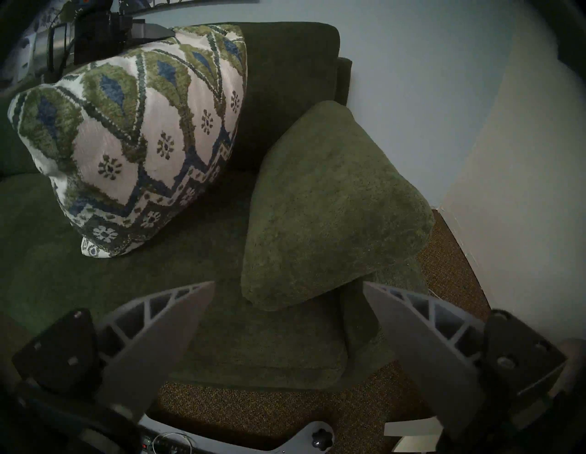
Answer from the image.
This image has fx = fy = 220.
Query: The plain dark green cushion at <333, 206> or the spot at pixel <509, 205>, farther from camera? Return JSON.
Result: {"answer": "spot at pixel <509, 205>"}
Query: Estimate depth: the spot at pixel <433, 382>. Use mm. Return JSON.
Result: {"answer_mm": 62}
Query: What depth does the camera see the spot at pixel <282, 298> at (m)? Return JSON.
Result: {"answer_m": 0.318}
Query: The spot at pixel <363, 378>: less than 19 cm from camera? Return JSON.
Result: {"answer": false}
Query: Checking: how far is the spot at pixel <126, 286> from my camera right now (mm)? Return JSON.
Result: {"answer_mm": 399}
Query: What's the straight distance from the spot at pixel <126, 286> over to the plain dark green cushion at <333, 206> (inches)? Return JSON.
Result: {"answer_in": 16.5}
